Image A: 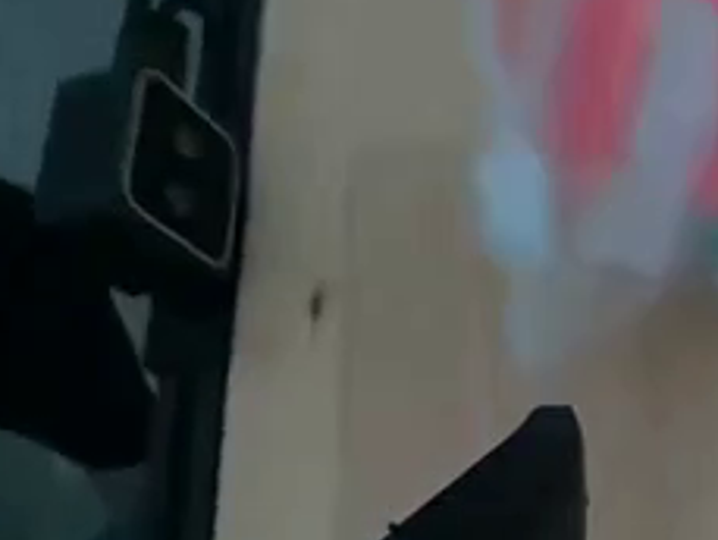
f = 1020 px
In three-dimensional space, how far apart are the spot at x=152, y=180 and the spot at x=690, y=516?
about 15.6 centimeters
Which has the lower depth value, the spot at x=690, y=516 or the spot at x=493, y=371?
the spot at x=690, y=516
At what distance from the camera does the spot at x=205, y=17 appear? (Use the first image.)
about 36.2 centimeters
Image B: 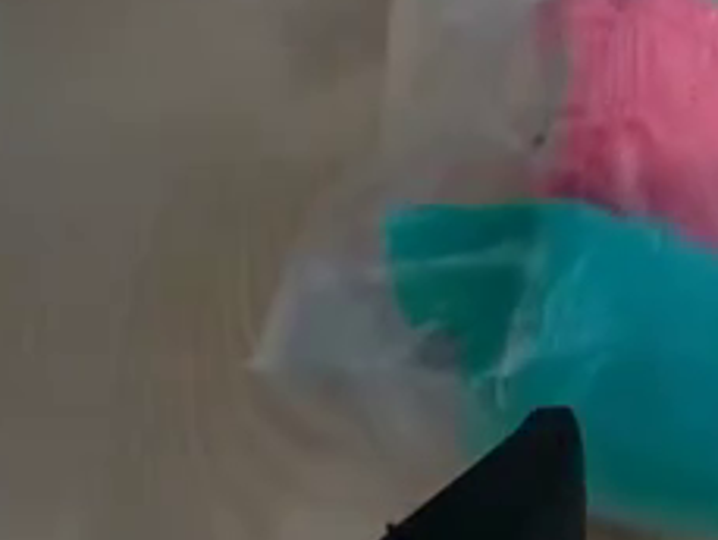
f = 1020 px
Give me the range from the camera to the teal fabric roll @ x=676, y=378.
about 14.8 centimeters
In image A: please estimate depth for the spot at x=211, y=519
about 27.4 centimeters
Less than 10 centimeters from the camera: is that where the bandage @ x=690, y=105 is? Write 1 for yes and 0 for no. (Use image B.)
0
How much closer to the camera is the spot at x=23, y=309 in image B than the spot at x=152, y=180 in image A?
5.9 centimeters
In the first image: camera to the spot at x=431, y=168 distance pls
about 29.8 centimeters
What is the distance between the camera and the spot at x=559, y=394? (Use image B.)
about 15.0 centimeters
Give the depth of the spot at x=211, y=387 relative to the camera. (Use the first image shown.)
about 29.1 centimeters
